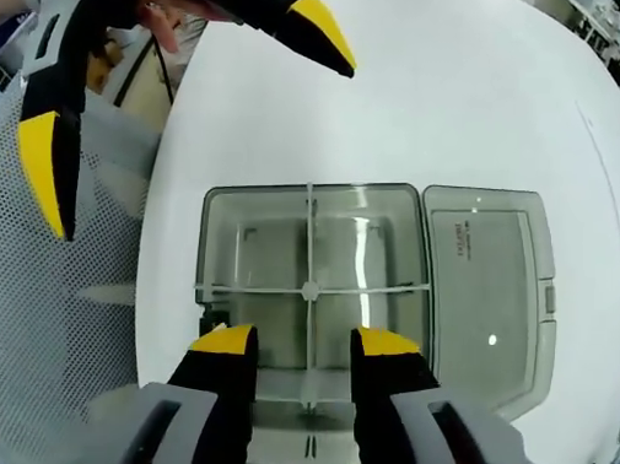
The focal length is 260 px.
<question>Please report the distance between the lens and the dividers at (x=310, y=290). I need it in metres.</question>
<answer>about 0.114 m</answer>
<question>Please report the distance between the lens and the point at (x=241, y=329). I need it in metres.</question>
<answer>about 0.103 m</answer>
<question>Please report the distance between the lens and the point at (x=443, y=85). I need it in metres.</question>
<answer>about 0.201 m</answer>
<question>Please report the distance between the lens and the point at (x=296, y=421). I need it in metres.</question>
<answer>about 0.139 m</answer>
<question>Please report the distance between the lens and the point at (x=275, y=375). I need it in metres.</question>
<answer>about 0.144 m</answer>
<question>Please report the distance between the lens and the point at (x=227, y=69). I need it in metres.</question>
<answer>about 0.217 m</answer>
